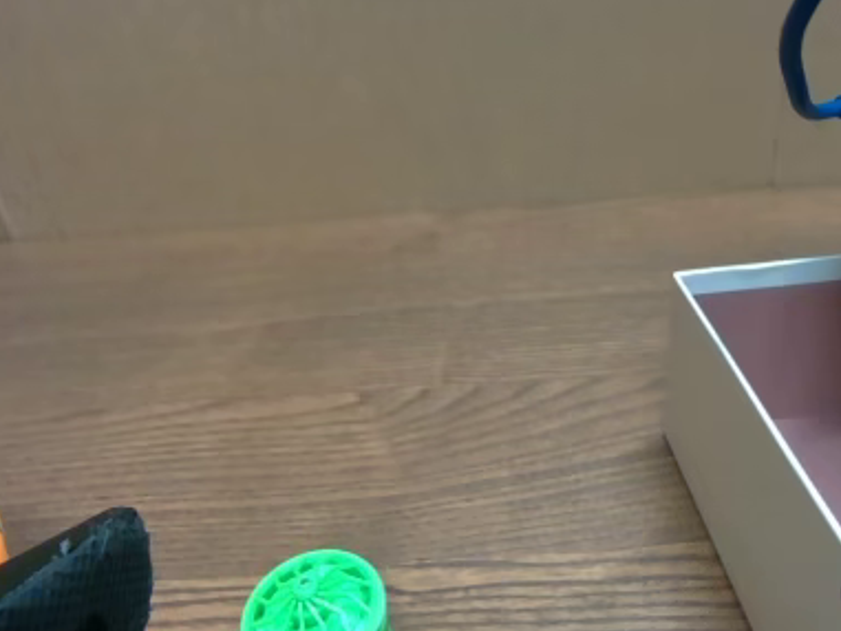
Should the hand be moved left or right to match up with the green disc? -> left
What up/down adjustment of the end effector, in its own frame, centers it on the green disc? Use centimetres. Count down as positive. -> 13.7
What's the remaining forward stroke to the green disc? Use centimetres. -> 10.5
